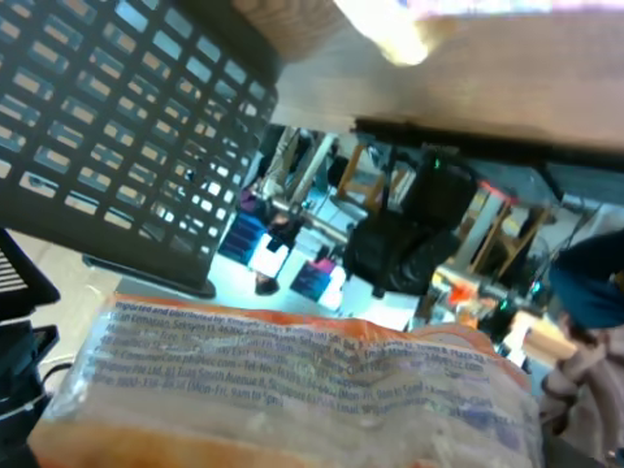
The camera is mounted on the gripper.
Operator: Which is closer: pixel <159, 226>, pixel <373, 44>?
Robot: Pixel <373, 44>.
Operator: Which of pixel <339, 116> and pixel <425, 263> is at the greater distance from the camera?
Robot: Pixel <339, 116>.
Operator: In this photo, does pixel <394, 65> lie less than 0.6 meters from the point the shot was taken from? Yes or no?
Robot: Yes.
Operator: What's the depth to pixel <111, 212>, in m? Round it.
Robot: 0.38 meters.
Operator: Tell me the distance from the viewpoint to pixel <506, 37>. Measure in m. Round it.
Robot: 0.26 meters.
Operator: Not the pixel distance, the real one: how far is pixel <506, 37> from pixel <394, 65>, in m? Round it.
Robot: 0.11 meters.
